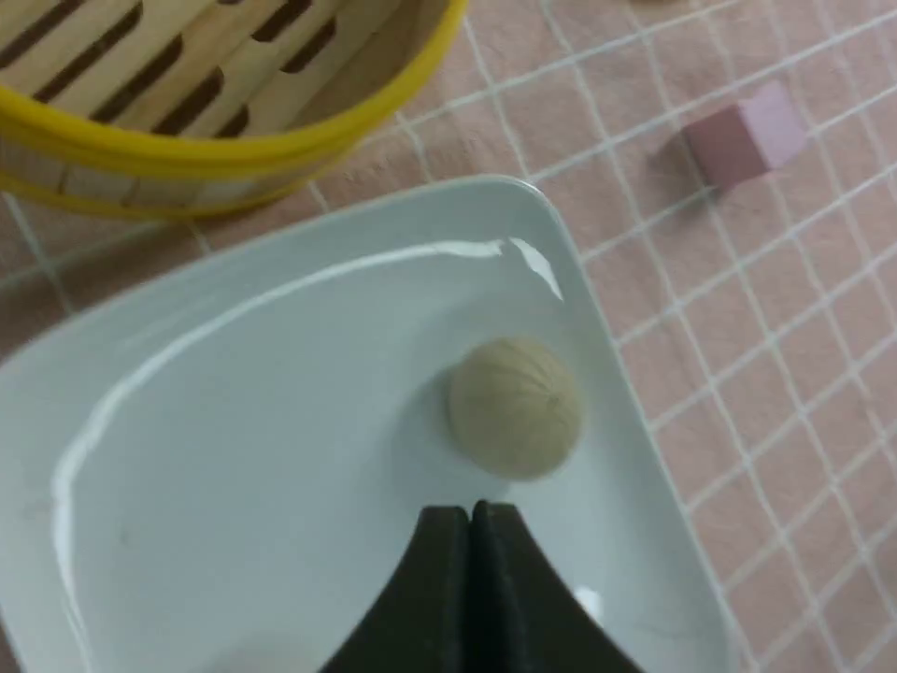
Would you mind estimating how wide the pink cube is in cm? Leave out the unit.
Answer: 3.4
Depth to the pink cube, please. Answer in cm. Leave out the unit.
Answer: 38.4
